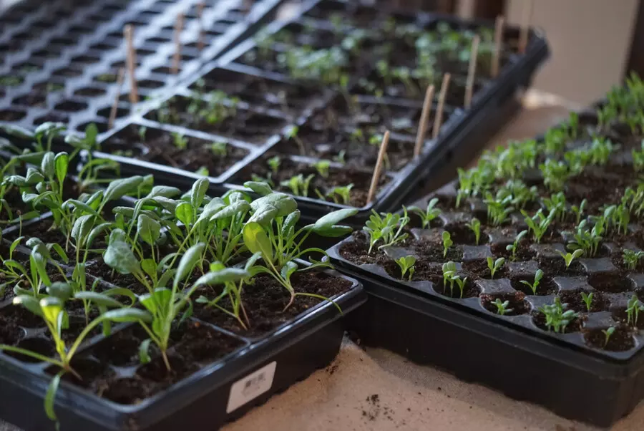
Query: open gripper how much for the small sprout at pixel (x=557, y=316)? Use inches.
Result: 1.0in
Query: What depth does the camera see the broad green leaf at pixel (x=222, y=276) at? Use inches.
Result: 37.2in
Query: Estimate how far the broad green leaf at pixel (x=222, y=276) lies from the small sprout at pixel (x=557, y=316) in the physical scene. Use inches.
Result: 10.9in
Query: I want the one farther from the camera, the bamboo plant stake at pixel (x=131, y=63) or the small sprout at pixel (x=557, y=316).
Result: the bamboo plant stake
